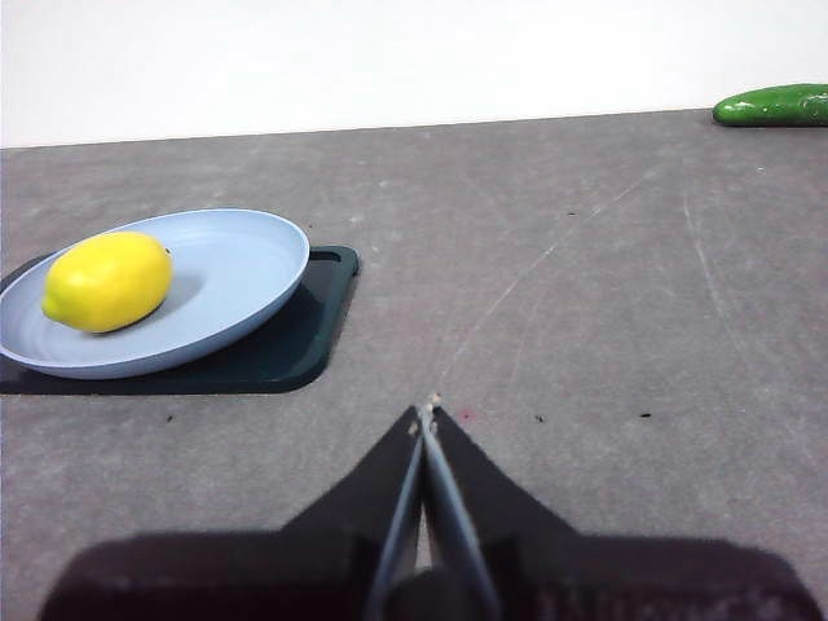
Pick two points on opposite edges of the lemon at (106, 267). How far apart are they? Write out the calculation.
Physical size ~ 6.2 cm
Edge pixels: (106, 233), (106, 330)
Size in pixels = 330 - 233 = 97 px
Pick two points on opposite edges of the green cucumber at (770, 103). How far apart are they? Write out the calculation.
Physical size ~ 4.1 cm
Edge pixels: (770, 87), (770, 125)
Size in pixels = 125 - 87 = 38 px
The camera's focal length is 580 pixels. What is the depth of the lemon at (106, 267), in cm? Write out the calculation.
Distance = focal length * physical size / size in pixels = 580 * 6.2 / 97 = 37.1 cm
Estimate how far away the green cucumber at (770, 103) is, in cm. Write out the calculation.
Distance = focal length * physical size / size in pixels = 580 * 4.1 / 38 = 62.6 cm
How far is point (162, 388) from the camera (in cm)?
33.3
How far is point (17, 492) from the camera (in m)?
0.281
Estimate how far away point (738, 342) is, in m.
0.339
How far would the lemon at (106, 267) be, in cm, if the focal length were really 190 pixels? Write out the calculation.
Distance = focal length * physical size / size in pixels = 190 * 6.2 / 97 = 12.1 cm
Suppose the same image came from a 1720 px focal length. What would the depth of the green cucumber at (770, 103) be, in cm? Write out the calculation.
Distance = focal length * physical size / size in pixels = 1720 * 4.1 / 38 = 185.6 cm
